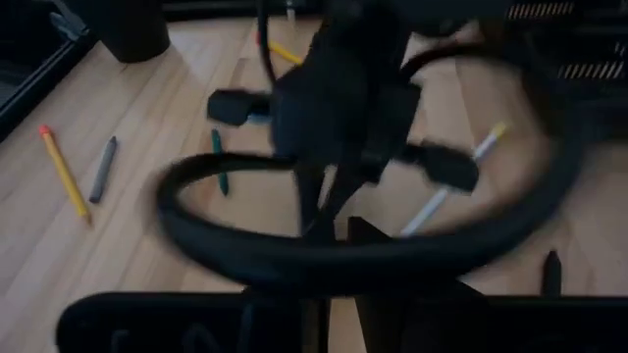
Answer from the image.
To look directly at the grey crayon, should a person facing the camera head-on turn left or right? right
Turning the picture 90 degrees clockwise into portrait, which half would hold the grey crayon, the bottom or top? top
